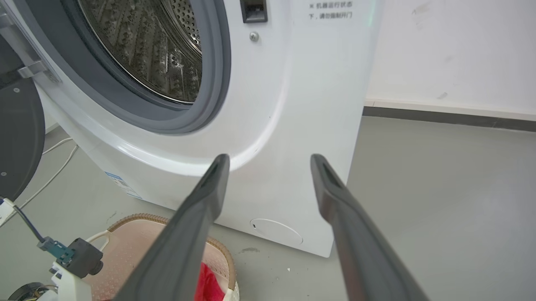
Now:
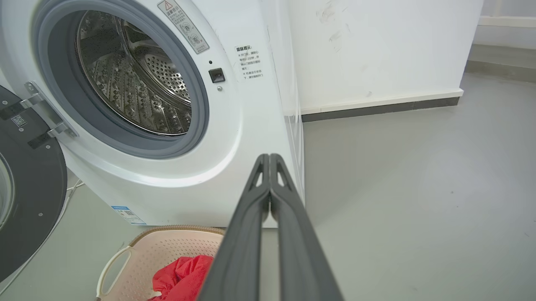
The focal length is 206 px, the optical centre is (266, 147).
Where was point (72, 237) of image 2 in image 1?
[68, 192]
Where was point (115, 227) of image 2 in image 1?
[112, 192]
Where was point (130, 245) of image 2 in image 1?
[109, 229]
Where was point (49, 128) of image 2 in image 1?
[23, 64]
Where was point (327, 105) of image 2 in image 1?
[383, 98]
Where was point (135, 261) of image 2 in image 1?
[113, 249]
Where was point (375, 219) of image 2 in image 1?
[425, 267]
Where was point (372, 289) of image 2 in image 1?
out of view
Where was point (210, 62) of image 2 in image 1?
out of view
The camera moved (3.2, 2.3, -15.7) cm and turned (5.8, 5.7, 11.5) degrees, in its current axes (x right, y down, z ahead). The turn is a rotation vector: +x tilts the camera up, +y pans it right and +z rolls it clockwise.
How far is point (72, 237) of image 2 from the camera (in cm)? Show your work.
Same point in image 1: (68, 192)
Lens distortion: too large to triangulate
Depth ≈ 79.0 cm
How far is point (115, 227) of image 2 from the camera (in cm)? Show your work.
Same point in image 1: (112, 192)
Lens distortion: small
With the camera's turn undone = (112, 192) rotated by (-5.8, -5.7, -11.5) degrees = (87, 255)
Shift in x = 87 − 115 = -28 px
Pixels from centre = 87 − 266 = -179 px
Depth = (focal length × move right − pixels from centre × move ahead) ÷ shift = (206 × 3.2 − (-179) × (-15.7)) ÷ (-28) = (659.2 − 2810.3) ÷ (-28) = -2151.1 ÷ (-28) = 76.8 cm
